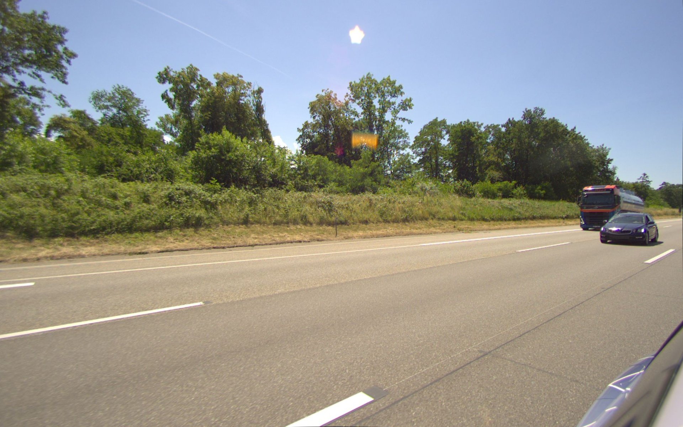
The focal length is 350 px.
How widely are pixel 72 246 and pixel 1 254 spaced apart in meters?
1.73

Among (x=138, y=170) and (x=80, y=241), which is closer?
(x=80, y=241)

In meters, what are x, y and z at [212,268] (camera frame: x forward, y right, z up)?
(9.00, -3.16, -1.45)

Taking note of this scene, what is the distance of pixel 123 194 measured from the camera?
14.8 meters

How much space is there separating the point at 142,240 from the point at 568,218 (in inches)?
1797

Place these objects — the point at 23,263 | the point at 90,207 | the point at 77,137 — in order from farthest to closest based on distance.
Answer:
1. the point at 77,137
2. the point at 90,207
3. the point at 23,263

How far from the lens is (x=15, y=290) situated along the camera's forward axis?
21.6 ft

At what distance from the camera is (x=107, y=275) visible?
315 inches

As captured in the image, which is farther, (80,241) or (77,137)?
(77,137)

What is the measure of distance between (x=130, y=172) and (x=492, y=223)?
27.5m

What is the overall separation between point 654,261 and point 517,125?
62965mm

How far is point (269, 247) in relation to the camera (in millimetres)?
14252

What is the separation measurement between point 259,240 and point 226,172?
6.32m

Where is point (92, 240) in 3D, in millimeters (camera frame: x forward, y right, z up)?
(12244, -8483, -1029)

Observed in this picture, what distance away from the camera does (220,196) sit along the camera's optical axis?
1745 cm

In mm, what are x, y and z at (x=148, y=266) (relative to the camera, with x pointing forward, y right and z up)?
(9423, -5018, -1468)

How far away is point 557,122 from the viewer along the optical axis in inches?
2560

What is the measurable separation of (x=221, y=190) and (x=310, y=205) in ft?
16.5

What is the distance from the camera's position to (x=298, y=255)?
11602mm

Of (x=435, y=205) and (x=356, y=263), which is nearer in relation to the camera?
(x=356, y=263)

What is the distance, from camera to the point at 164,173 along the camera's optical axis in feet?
81.1

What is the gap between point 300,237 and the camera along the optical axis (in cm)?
1649

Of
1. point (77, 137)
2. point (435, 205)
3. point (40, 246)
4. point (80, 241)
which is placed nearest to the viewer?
point (40, 246)
